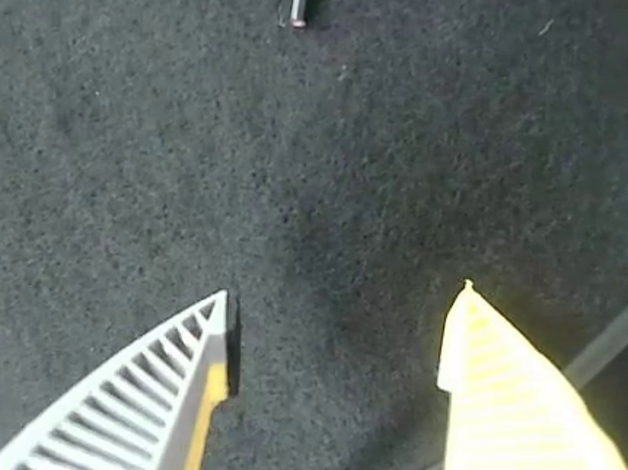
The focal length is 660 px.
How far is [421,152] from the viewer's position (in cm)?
13.3

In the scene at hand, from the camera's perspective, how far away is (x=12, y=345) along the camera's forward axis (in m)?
0.158

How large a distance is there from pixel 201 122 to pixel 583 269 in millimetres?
82

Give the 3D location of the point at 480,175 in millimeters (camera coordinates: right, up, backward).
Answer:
(32, 12, -131)

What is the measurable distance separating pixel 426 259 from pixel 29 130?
95mm

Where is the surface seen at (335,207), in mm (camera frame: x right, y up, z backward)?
(4, 6, -137)

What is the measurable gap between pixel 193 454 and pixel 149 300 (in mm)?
56

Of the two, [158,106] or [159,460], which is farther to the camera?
[158,106]

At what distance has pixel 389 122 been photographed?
133 millimetres

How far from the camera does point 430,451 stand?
14.0 cm

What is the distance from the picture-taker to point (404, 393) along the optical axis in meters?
0.139

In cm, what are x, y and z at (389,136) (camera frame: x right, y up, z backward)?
(1.5, 2.0, -13.3)

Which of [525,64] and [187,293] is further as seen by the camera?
[187,293]

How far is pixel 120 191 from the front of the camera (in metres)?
0.147

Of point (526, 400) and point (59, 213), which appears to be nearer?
point (526, 400)

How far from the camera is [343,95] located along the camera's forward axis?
0.134 meters

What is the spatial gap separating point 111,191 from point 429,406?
8.3 cm

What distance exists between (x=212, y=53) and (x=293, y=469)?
0.092m

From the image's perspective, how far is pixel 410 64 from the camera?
0.131 meters

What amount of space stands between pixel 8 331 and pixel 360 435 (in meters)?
0.088

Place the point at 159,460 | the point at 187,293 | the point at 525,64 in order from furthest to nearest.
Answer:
the point at 187,293
the point at 525,64
the point at 159,460

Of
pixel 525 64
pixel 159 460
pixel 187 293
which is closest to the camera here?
pixel 159 460

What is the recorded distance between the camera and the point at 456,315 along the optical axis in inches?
4.61
